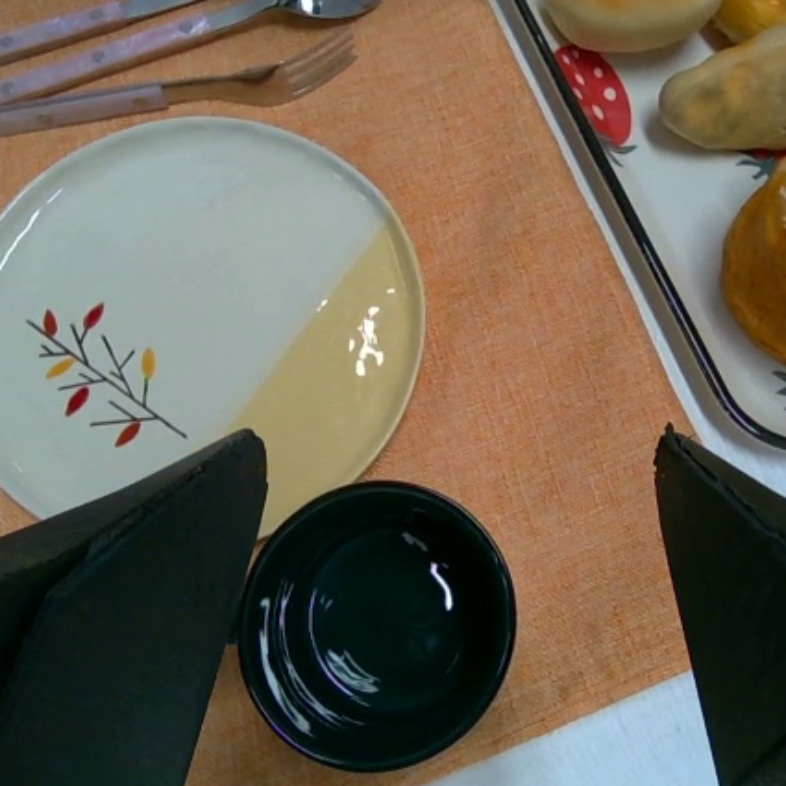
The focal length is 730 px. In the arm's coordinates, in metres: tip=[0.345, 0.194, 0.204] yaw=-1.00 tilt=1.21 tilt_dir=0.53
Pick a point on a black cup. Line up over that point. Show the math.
Black cup: pixel (376, 613)
Spot straight below the gripper: (440, 512)
Error right in the image ≈ -0.022 m
Error up in the image ≈ -0.032 m
Image right, in the arm's axes = (cos(yaw), sin(yaw)) = (cos(-1.00), sin(-1.00)) = (0.540, -0.841)
Image up, in the arm's axes = (-sin(yaw), cos(yaw)) = (0.841, 0.540)
Move = error right × image right + error up × image up = -0.022 × (0.540, -0.841) + (-0.032) × (0.841, 0.540) = (-0.039, 0.001) m
Target = tip + move = (0.345, 0.194) + (-0.039, 0.001) = (0.306, 0.195) m
Distance to move = √((-0.039)² + 0.001²) = 0.039 m
Lined up already (within 0.02 m)? 0.039 ≥ 0.02, so no
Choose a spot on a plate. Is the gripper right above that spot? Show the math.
Plate: pixel (200, 280)
Spot straight below the gripper: (440, 512)
Error right in the image ≈ -0.112 m
Error up in the image ≈ 0.114 m
Image right, in the arm's axes = (cos(yaw), sin(yaw)) = (cos(-1.00), sin(-1.00)) = (0.540, -0.841)
Image up, in the arm's axes = (-sin(yaw), cos(yaw)) = (0.841, 0.540)
Move = error right × image right + error up × image up = -0.112 × (0.540, -0.841) + 0.114 × (0.841, 0.540) = (0.035, 0.156) m
Target = tip + move = (0.345, 0.194) + (0.035, 0.156) = (0.380, 0.350) m
Distance to move = √(0.035² + 0.156²) = 0.160 m
Lined up (within 0.02 m)? 0.160 ≥ 0.02, so no
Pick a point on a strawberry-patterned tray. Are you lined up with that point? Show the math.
Strawberry-patterned tray: pixel (677, 193)
Spot straight below the gripper: (440, 512)
Error right in the image ≈ 0.123 m
Error up in the image ≈ 0.181 m
Image right, in the arm's axes = (cos(yaw), sin(yaw)) = (cos(-1.00), sin(-1.00)) = (0.540, -0.841)
Image up, in the arm's axes = (-sin(yaw), cos(yaw)) = (0.841, 0.540)
Move = error right × image right + error up × image up = 0.123 × (0.540, -0.841) + 0.181 × (0.841, 0.540) = (0.219, -0.006) m
Target = tip + move = (0.345, 0.194) + (0.219, -0.006) = (0.564, 0.188) m
Distance to move = √(0.219² + (-0.006)²) = 0.219 m
Lined up (within 0.02 m)? 0.219 ≥ 0.02, so no
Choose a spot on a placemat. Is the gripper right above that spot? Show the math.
Placemat: pixel (546, 400)
Spot straight below the gripper: (440, 512)
Error right in the image ≈ 0.050 m
Error up in the image ≈ 0.062 m
Image right, in the arm's axes = (cos(yaw), sin(yaw)) = (cos(-1.00), sin(-1.00)) = (0.540, -0.841)
Image up, in the arm's axes = (-sin(yaw), cos(yaw)) = (0.841, 0.540)
Move = error right × image right + error up × image up = 0.050 × (0.540, -0.841) + 0.062 × (0.841, 0.540) = (0.079, -0.009) m
Target = tip + move = (0.345, 0.194) + (0.079, -0.009) = (0.424, 0.185) m
Distance to move = √(0.079² + (-0.009)²) = 0.080 m
Lined up (within 0.02 m)? 0.080 ≥ 0.02, so no
